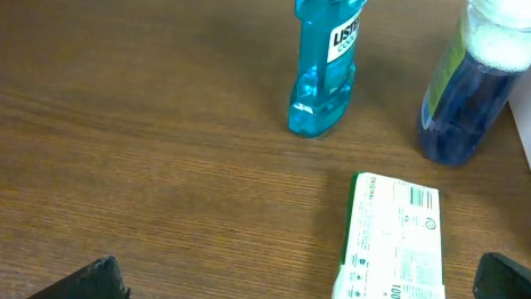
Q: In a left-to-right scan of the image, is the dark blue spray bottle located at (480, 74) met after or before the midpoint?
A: after
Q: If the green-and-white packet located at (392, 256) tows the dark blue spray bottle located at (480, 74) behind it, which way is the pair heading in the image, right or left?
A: left
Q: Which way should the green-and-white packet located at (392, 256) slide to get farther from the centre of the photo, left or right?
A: right
